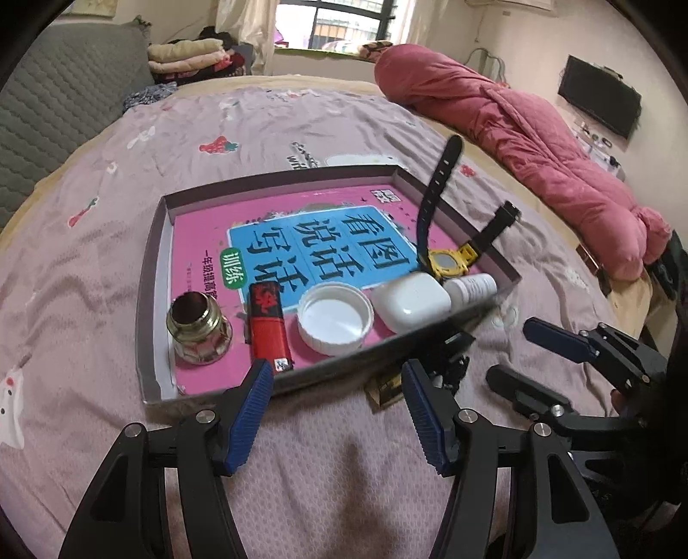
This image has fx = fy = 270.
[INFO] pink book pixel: (207,258)
